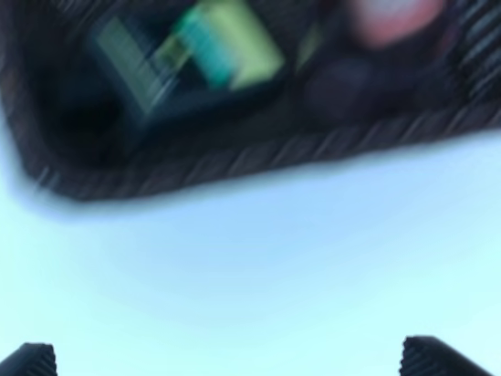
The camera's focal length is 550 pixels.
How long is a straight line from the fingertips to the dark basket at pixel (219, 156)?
21.2 centimetres.

